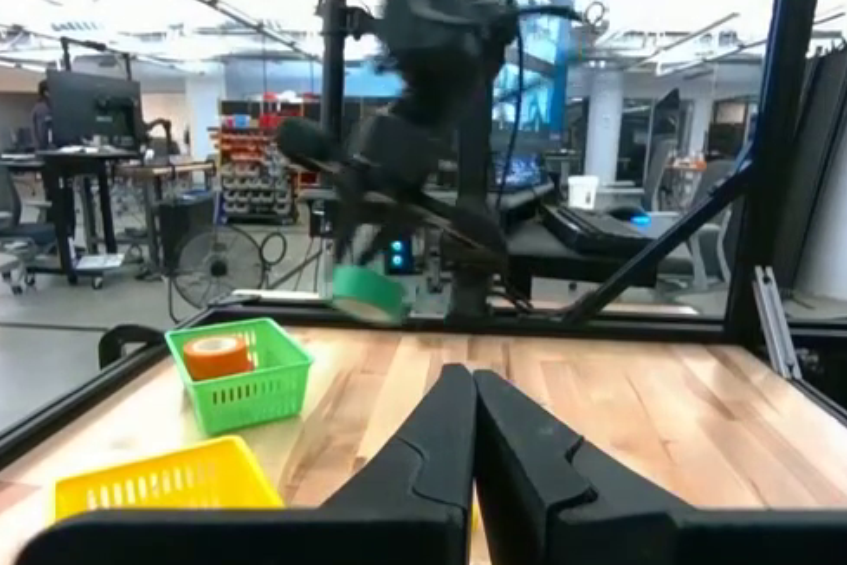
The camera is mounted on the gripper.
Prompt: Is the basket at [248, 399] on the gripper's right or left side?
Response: left

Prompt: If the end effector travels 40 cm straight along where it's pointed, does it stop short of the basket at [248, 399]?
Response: no

